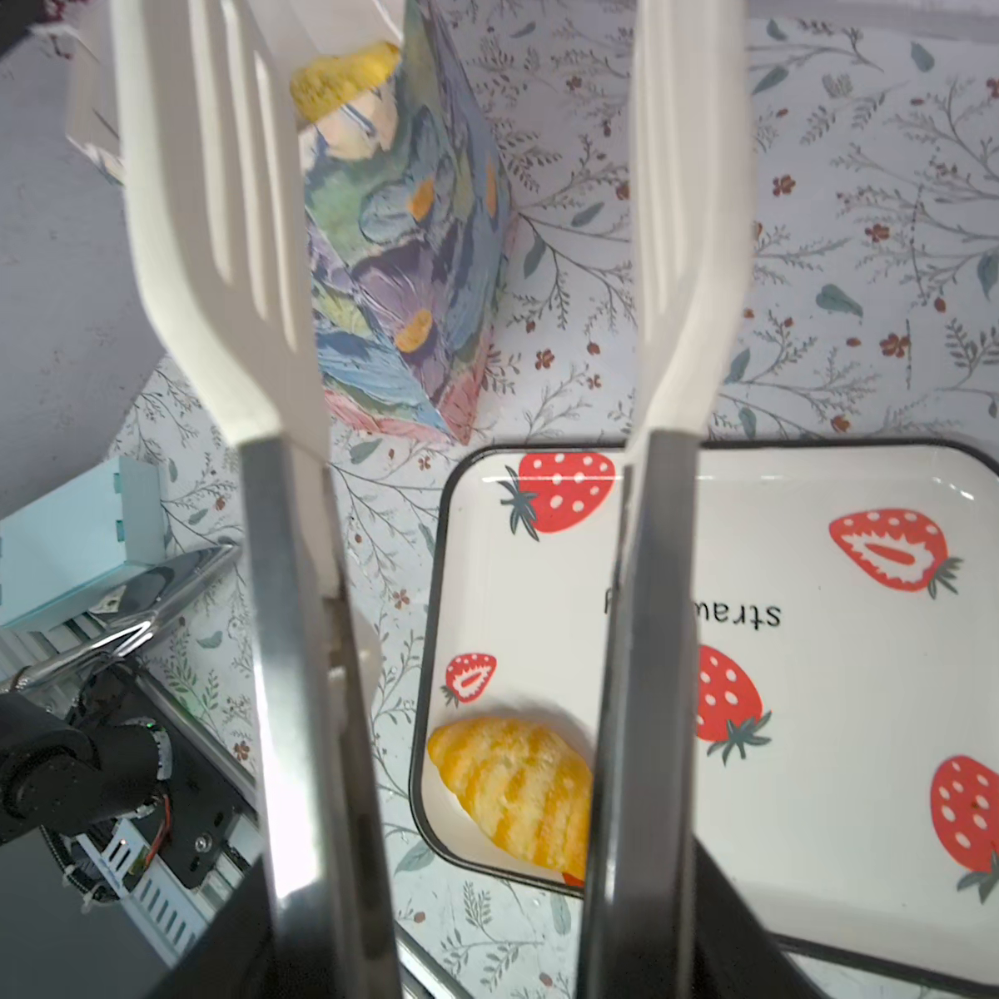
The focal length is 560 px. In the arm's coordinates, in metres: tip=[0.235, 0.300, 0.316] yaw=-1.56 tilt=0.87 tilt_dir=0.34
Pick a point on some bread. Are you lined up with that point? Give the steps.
Bread: at (516, 775)
Going straight down, the gripper lands at: (644, 724)
Offset right in the image ≈ -0.071 m
Offset up in the image ≈ -0.024 m
Image right, in the arm's axes = (cos(yaw), sin(yaw)) = (cos(-1.56), sin(-1.56)) = (0.011, -1.000)
Image up, in the arm's axes = (-sin(yaw), cos(yaw)) = (1.000, 0.011)
Move = offset right * image right + offset up * image up = -0.071 * (0.011, -1.000) + (-0.024) * (1.000, 0.011) = (-0.025, 0.071) m
Target = tip + move = (0.235, 0.300) + (-0.025, 0.071) = (0.210, 0.371) m
Distance to move = sqrt((-0.025)^2 + 0.071^2) = 0.075 m
Lined up (within 0.02 m)? 0.075 >= 0.02, so no
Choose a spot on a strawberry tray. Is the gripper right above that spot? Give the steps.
Strawberry tray: at (882, 827)
Going straight down, the gripper lands at: (644, 724)
Offset right in the image ≈ 0.120 m
Offset up in the image ≈ -0.047 m
Image right, in the arm's axes = (cos(yaw), sin(yaw)) = (cos(-1.56), sin(-1.56)) = (0.011, -1.000)
Image up, in the arm's axes = (-sin(yaw), cos(yaw)) = (1.000, 0.011)
Move = offset right * image right + offset up * image up = 0.120 * (0.011, -1.000) + (-0.047) * (1.000, 0.011) = (-0.046, -0.121) m
Target = tip + move = (0.235, 0.300) + (-0.046, -0.121) = (0.189, 0.179) m
Distance to move = sqrt((-0.046)^2 + (-0.121)^2) = 0.129 m
Lined up (within 0.02 m)? 0.129 >= 0.02, so no
